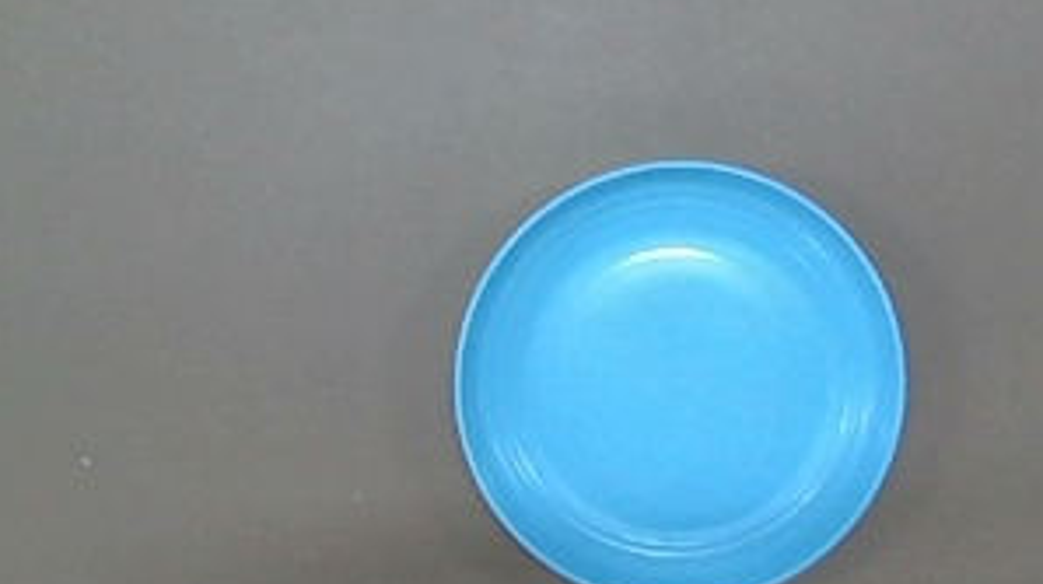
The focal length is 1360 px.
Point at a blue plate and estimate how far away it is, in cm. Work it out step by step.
Location: (680, 347)
Opposite edges: (456, 384), (904, 384)
Span in the image = 904 - 456 = 448 px
Real span ≈ 19.7 cm
Depth = focal length × real span / span in the image = 1360 × 19.7 / 448 = 59.8 cm
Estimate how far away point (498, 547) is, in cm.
63.1
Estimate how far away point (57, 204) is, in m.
0.623
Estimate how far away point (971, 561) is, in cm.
62.8
